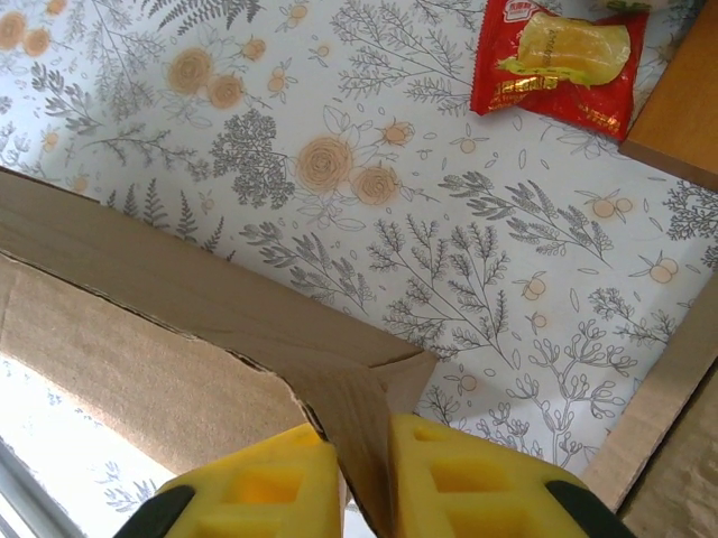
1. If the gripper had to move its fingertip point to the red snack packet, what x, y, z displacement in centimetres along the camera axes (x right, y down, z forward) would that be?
(10.1, -15.5, 16.5)
